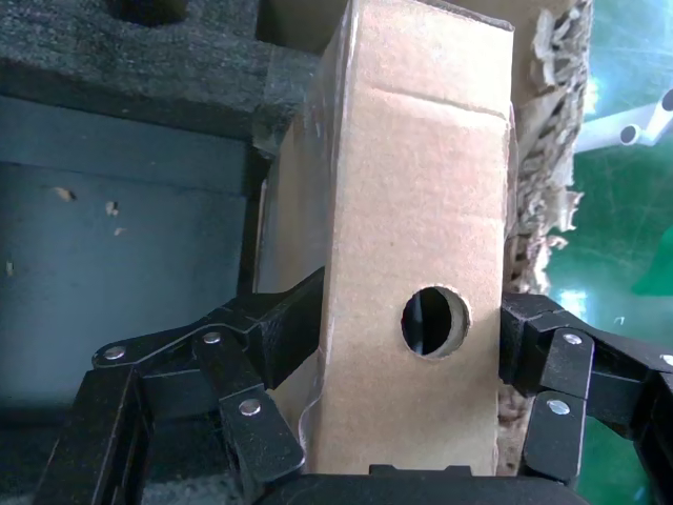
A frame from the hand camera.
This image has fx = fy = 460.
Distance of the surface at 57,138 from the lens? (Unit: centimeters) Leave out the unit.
31.8
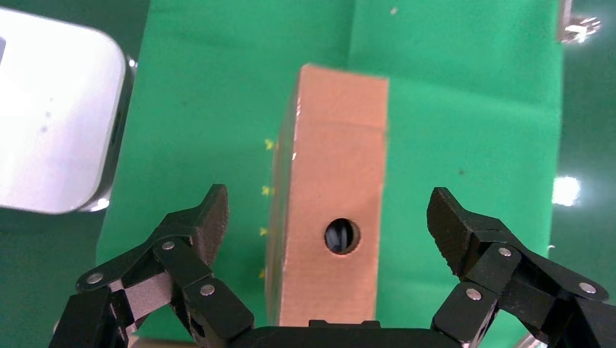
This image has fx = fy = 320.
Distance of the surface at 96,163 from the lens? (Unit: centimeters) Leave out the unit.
35.9
